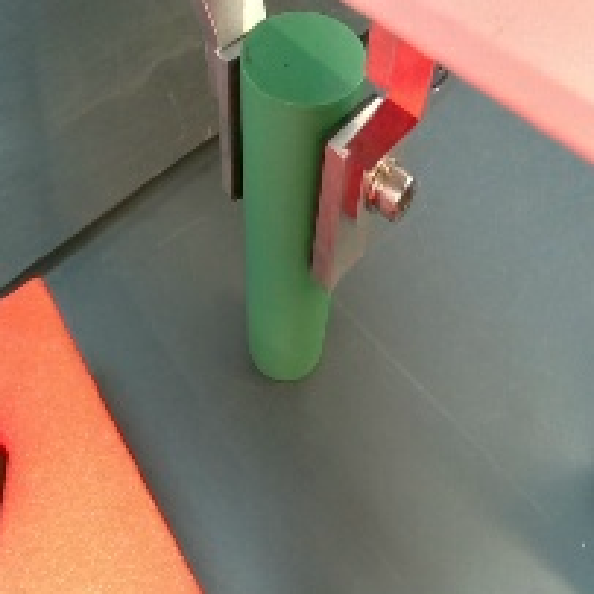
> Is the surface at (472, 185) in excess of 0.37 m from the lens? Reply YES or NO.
NO.
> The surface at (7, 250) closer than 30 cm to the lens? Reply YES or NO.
YES.
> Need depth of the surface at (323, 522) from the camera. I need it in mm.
Approximately 161 mm.
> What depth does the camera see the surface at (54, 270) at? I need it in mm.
Depth: 210 mm.
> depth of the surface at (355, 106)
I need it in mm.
The camera is 119 mm from the surface at (355, 106).
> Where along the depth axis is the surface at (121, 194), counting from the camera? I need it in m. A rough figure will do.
Approximately 0.22 m.
